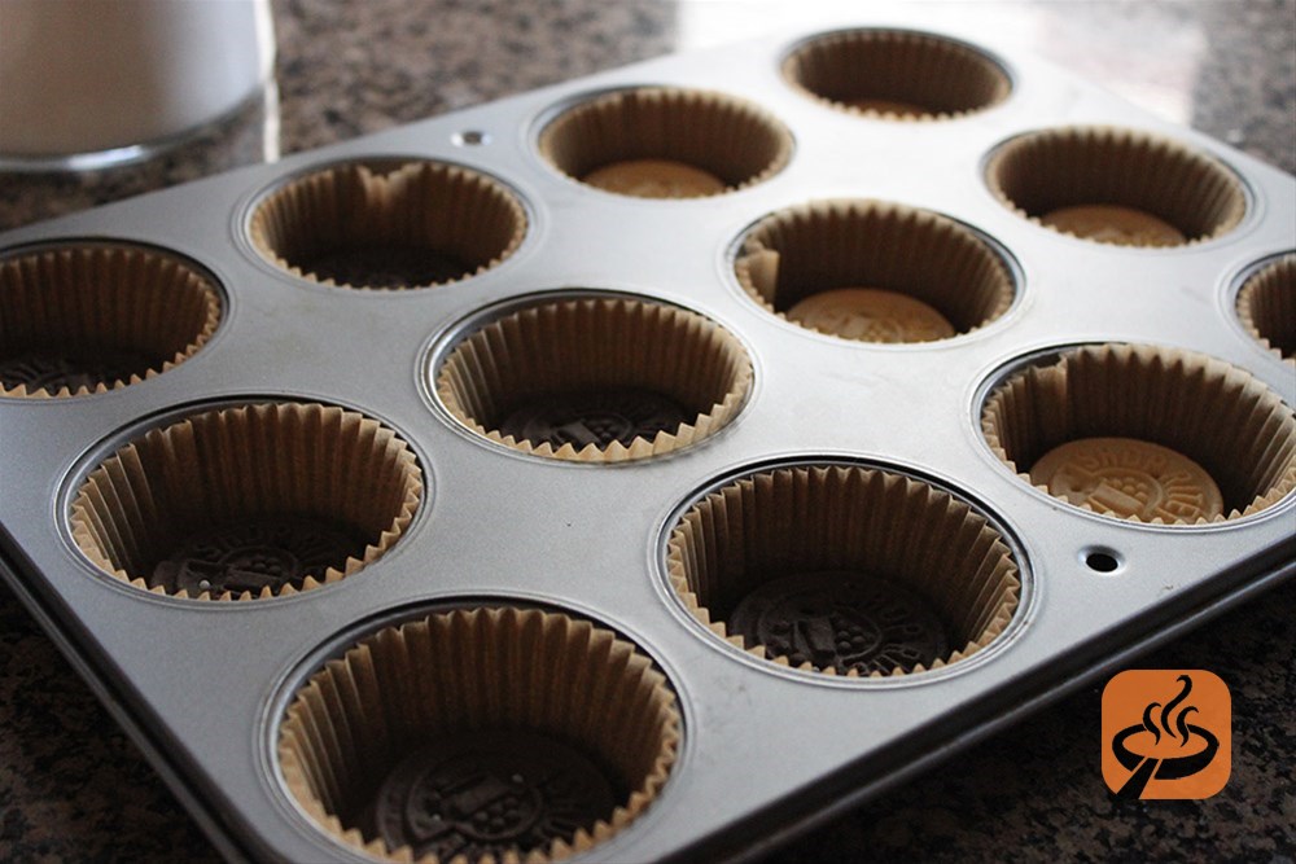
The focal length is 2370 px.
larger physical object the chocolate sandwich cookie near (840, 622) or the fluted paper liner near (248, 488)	the fluted paper liner
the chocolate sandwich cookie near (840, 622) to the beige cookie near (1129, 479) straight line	87 mm
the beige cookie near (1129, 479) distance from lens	528 mm
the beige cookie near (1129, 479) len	42 mm
